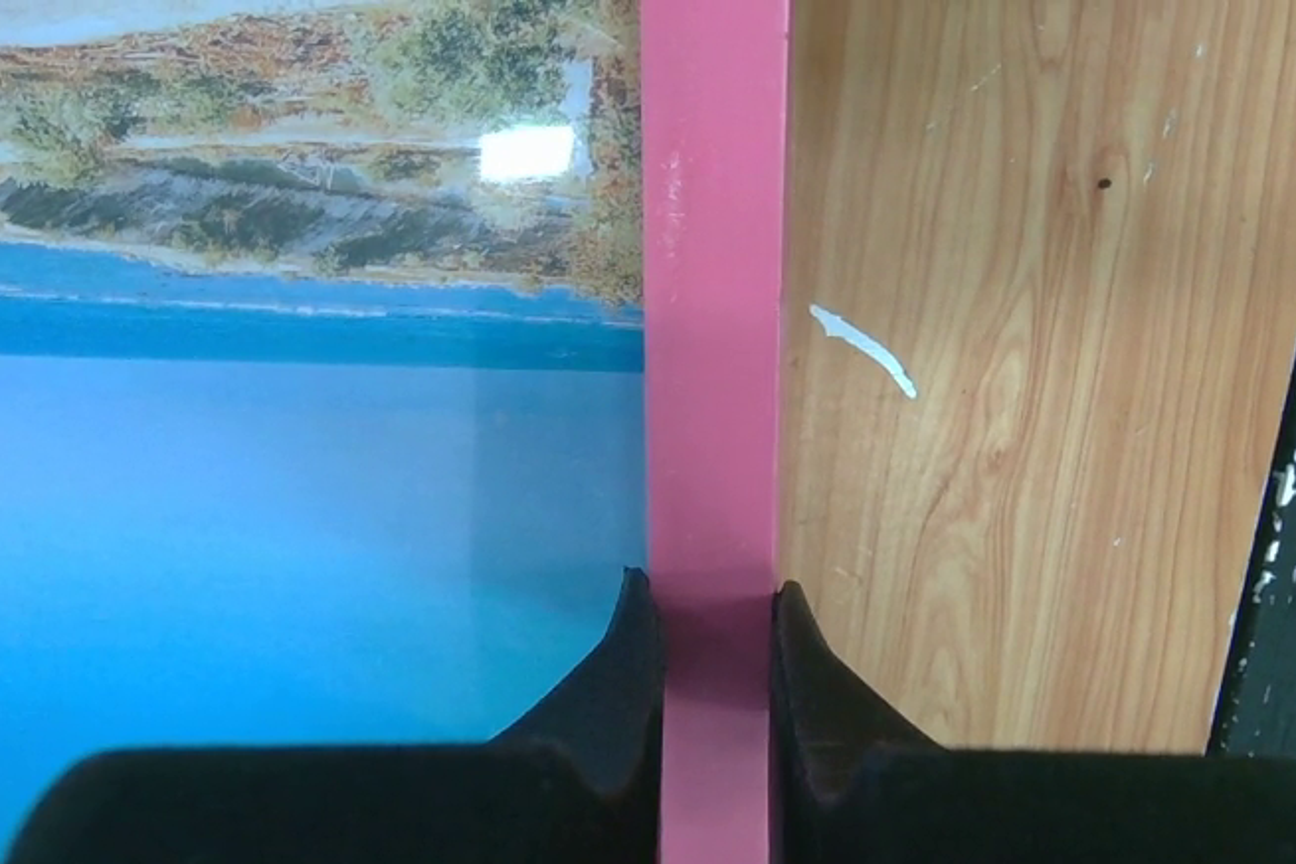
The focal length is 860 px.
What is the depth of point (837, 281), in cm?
20.1
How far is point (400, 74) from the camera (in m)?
0.130
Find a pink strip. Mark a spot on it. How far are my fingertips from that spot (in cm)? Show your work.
Where the fingertips would meet: pixel (727, 589), depth: about 14.9 cm
Pink strip: pixel (713, 297), depth: about 11.6 cm
Forward = object depth - fingertip depth = 11.6 - 14.9 = -3.3 cm
Right of the fingertips: about -0.2 cm
Down from the fingertips: about -4.4 cm
Distance = sqrt(forward^2 + right^2 + down^2) = sqrt((-3.3)^2 + (-0.2)^2 + (-4.4)^2) = 5.5 cm
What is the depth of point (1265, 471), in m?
0.221
